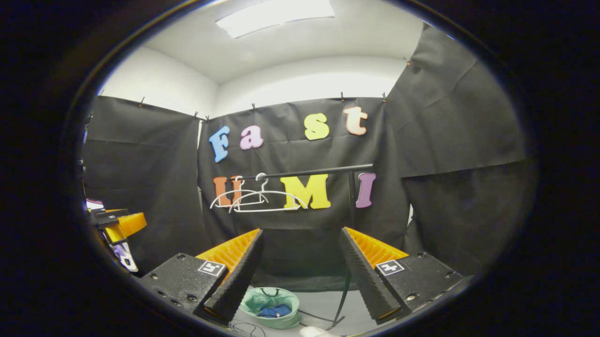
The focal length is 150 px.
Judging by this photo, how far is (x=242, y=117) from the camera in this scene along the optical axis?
123.9 centimetres

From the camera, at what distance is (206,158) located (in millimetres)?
1149

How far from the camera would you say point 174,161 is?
40.75 inches

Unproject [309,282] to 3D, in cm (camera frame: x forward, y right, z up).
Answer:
(101.9, 7.6, -114.8)

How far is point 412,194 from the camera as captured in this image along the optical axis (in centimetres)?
88.0

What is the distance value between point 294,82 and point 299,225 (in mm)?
1732

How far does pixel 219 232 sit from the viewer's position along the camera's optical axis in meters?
1.087

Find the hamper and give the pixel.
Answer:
[255,299]

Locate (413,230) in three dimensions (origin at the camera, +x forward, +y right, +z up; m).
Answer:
(0.853, 0.887, -0.516)

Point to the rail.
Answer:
(318, 171)

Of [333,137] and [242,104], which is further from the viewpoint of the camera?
[242,104]

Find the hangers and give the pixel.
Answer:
(261,200)

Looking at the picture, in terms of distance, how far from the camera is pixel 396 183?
1.025 meters

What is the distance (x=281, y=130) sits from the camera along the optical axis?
1197 mm

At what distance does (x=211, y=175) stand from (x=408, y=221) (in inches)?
67.73

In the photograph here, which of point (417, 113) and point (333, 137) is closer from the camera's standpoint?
point (417, 113)

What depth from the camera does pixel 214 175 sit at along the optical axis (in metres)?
1.147

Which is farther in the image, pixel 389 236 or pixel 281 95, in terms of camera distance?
pixel 281 95

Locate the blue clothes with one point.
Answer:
(274, 311)

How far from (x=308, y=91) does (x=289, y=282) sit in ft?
7.214

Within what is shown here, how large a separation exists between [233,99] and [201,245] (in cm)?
191.3
